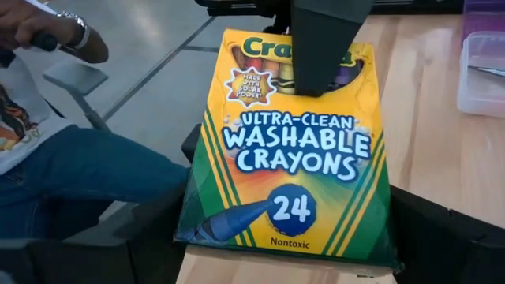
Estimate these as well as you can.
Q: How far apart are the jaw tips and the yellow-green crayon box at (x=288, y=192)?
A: approx 2.5 cm
